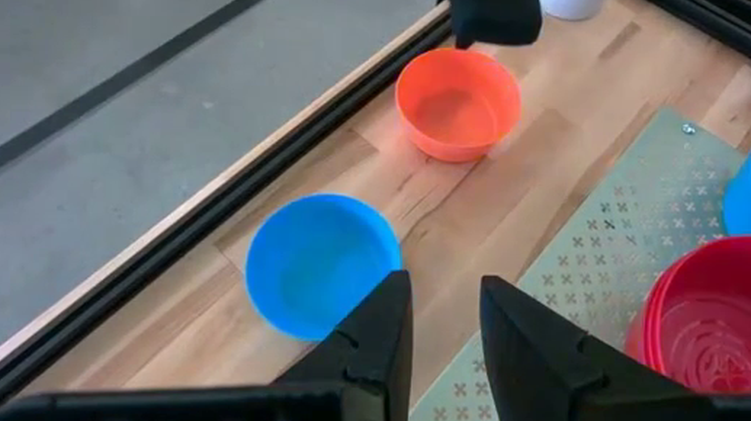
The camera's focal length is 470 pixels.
<question>How far does the hand have to reach forward to get level with the small blue bowl near <323, 256>? (Unit: millimeters) No need to be exact.</question>
<answer>276 mm</answer>
<question>If you want to line up with the small blue bowl near <323, 256>, is it a left or a right move?</question>
<answer>left</answer>
<question>Determine the axial distance between the fingertips and the top orange bowl near <458, 97>. (Unit: millimeters) No need to be exact.</question>
<answer>409 mm</answer>
<question>For alignment with the top orange bowl near <458, 97>, what lateral step should the arm take? (Unit: millimeters) No need to be exact.</question>
<answer>right by 40 mm</answer>
